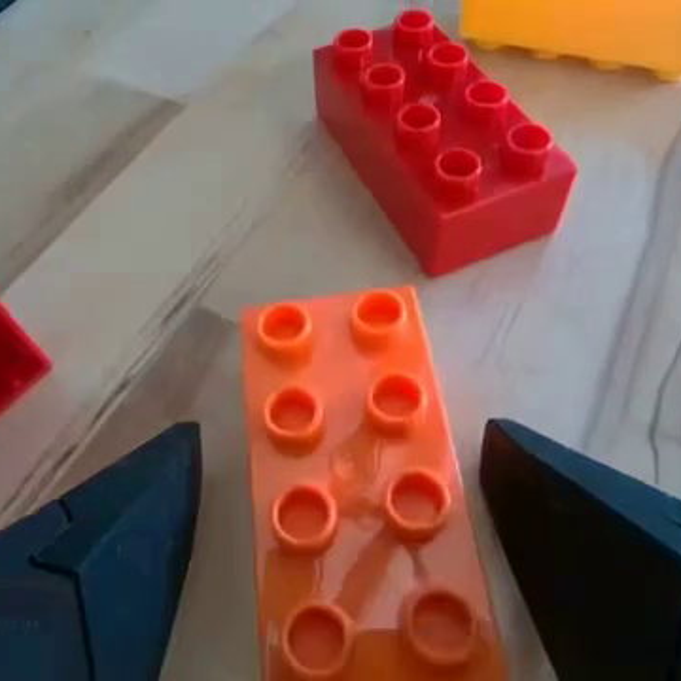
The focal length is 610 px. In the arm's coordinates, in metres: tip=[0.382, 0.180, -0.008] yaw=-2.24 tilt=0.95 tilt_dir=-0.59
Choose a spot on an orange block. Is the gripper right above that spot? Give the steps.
Orange block: at (367, 481)
Spot straight below the gripper: (352, 446)
Gap right in the image ≈ 0.001 m
Gap up in the image ≈ -0.012 m
Image right, in the arm's axes = (cos(yaw), sin(yaw)) = (cos(-2.24), sin(-2.24)) = (-0.620, -0.784)
Image up, in the arm's axes = (-sin(yaw), cos(yaw)) = (0.784, -0.620)
Move = gap right * image right + gap up * image up = 0.001 * (-0.620, -0.784) + (-0.012) * (0.784, -0.620) = (-0.010, 0.007) m
Goal = tip + move = (0.382, 0.180) + (-0.010, 0.007) = (0.372, 0.187) m
Length of the move = sqrt((-0.010)^2 + 0.007^2) = 0.012 m
Lined up (within 0.02 m)? 0.012 < 0.02, so yes
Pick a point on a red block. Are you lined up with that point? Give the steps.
Red block: at (445, 123)
Spot straight below the gripper: (352, 446)
Gap right in the image ≈ 0.023 m
Gap up in the image ≈ 0.066 m
Image right, in the arm's axes = (cos(yaw), sin(yaw)) = (cos(-2.24), sin(-2.24)) = (-0.620, -0.784)
Image up, in the arm's axes = (-sin(yaw), cos(yaw)) = (0.784, -0.620)
Move = gap right * image right + gap up * image up = 0.023 * (-0.620, -0.784) + 0.066 * (0.784, -0.620) = (0.037, -0.059) m
Goal = tip + move = (0.382, 0.180) + (0.037, -0.059) = (0.419, 0.121) m
Length of the move = sqrt(0.037^2 + (-0.059)^2) = 0.070 m
Lined up (within 0.02 m)? 0.070 >= 0.02, so no
